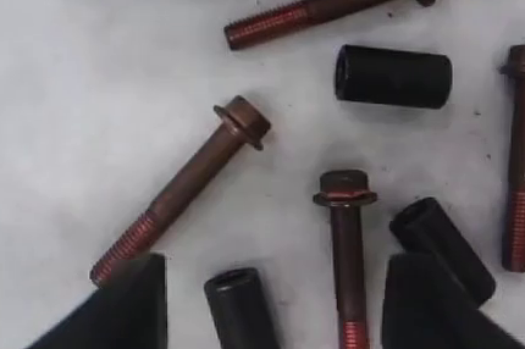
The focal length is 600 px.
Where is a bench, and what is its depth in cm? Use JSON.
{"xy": [0, 112], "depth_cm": 19.1}
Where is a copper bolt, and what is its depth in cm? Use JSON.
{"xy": [348, 284], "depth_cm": 19.1}
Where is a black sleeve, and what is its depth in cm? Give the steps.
Pixel: (244, 328)
Edge pixels: (219, 338), (274, 322)
Size in pixels = sqrt((274 - 219)^2 + (338 - 322)^2) = 57 px
Real size: about 1.8 cm
Depth = focal length * real size / size in pixels = 600 * 1.8 / 57 = 18.9 cm
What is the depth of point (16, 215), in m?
0.19
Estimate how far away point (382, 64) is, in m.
0.18
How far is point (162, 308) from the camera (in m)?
0.11
